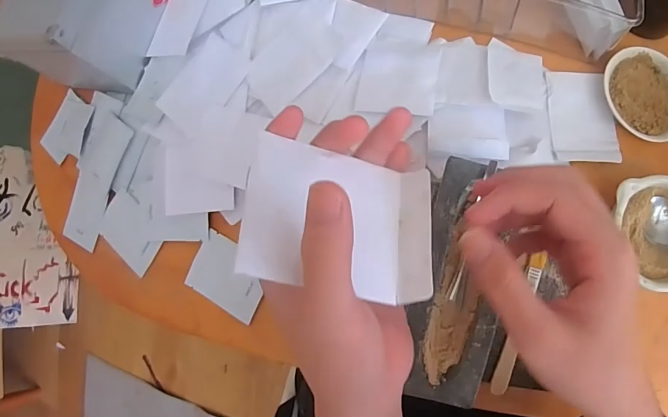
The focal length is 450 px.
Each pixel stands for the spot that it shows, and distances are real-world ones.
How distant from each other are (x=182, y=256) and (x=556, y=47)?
0.408 metres

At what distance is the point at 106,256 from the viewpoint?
17.37 inches

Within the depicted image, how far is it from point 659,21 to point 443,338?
365 millimetres

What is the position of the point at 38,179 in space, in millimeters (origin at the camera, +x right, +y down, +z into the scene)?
(-381, -42, 488)

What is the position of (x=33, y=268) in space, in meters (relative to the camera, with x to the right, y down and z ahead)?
(-0.823, 0.142, 1.019)

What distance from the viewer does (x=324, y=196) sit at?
156mm

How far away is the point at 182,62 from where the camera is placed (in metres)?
0.425

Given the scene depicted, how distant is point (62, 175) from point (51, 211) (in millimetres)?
45

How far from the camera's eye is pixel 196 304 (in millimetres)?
413

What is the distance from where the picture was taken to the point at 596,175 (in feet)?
1.135

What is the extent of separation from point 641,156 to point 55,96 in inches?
25.89

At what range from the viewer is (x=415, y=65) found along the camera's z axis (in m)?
0.373

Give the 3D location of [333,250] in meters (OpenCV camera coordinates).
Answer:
(0.000, 0.014, 0.158)

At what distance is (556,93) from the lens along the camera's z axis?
1.193ft

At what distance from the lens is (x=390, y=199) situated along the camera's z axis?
0.214 m

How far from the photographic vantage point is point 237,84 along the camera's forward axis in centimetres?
40.9
